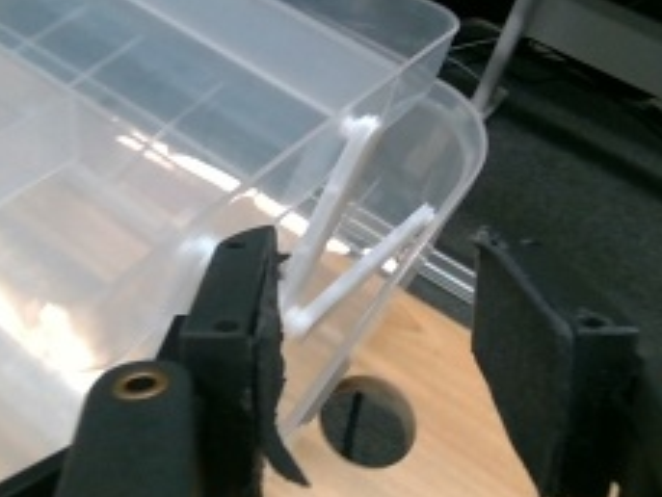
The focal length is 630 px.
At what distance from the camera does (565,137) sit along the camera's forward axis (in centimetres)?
164.7

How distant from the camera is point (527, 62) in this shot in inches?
73.02

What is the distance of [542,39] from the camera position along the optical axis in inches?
57.14

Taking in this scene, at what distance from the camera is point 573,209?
1467mm

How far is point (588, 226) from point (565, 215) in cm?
5.6

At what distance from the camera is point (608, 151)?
64.65 inches

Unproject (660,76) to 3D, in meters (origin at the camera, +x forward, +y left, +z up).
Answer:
(1.367, -0.722, 0.378)

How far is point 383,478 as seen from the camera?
0.985 feet

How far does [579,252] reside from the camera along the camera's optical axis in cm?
137.6

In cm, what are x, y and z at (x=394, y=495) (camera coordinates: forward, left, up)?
(29.6, -3.0, -11.5)

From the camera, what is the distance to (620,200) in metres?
1.516

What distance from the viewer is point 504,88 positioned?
169.2 centimetres

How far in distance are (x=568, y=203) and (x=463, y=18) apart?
73.7 cm

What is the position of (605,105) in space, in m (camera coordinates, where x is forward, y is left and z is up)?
(1.781, -0.782, 0.409)

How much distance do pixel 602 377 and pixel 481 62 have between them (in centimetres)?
183.3

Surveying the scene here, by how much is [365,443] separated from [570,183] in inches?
53.65
